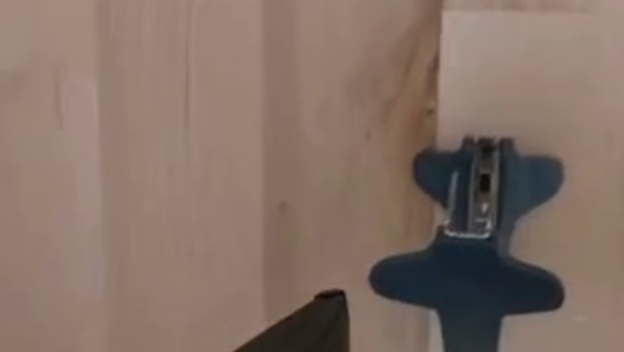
What's nearer the camera in this picture, the blue staple remover at [471, 249] or point [191, 7]? The blue staple remover at [471, 249]
Judge whether point [137, 329] lies more than 80 mm away from the camera. (yes/no) Yes
What's the z-distance of point [145, 227] from the camera? About 182 mm
Please estimate how far the blue staple remover at [471, 249] lies from point [137, 329]. About 108 mm
Work out how far point [175, 199] is from the camera's viewpoint. About 178 mm
How far does point [115, 75] lie from the point of view of this shot? About 181 mm
In the actual world, point [175, 199] is how far from point [145, 227]? About 12 mm
